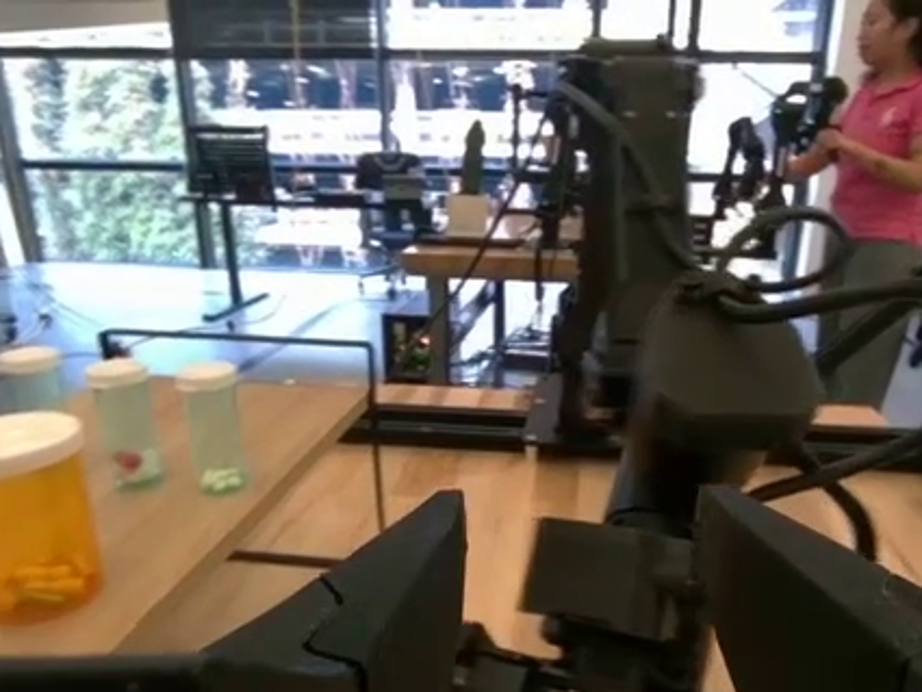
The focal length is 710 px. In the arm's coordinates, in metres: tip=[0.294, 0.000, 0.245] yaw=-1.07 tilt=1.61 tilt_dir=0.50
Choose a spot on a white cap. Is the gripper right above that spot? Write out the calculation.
White cap: pixel (9, 445)
Where the gripper would land: below the image
Offset right in the image: about -0.182 m
Offset up in the image: about 0.121 m
Image right, in the arm's axes = (cos(yaw), sin(yaw)) = (cos(-1.07), sin(-1.07)) = (0.480, -0.877)
Image up, in the arm's axes = (-sin(yaw), cos(yaw)) = (0.877, 0.480)
Move = offset right * image right + offset up * image up = -0.182 * (0.480, -0.877) + 0.121 * (0.877, 0.480) = (0.019, 0.218) m
Goal = tip + move = (0.294, 0.000) + (0.019, 0.218) = (0.313, 0.218) m
Distance to move = sqrt(0.019^2 + 0.218^2) = 0.219 m
Lined up (within 0.02 m)? 0.219 >= 0.02, so no
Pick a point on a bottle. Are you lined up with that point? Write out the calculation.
Bottle: pixel (120, 378)
Where the gripper would land: below the image
Offset right in the image: about -0.196 m
Offset up in the image: about 0.218 m
Image right, in the arm's axes = (cos(yaw), sin(yaw)) = (cos(-1.07), sin(-1.07)) = (0.480, -0.877)
Image up, in the arm's axes = (-sin(yaw), cos(yaw)) = (0.877, 0.480)
Move = offset right * image right + offset up * image up = -0.196 * (0.480, -0.877) + 0.218 * (0.877, 0.480) = (0.097, 0.277) m
Goal = tip + move = (0.294, 0.000) + (0.097, 0.277) = (0.391, 0.277) m
Distance to move = sqrt(0.097^2 + 0.277^2) = 0.293 m
Lined up (within 0.02 m)? 0.293 >= 0.02, so no
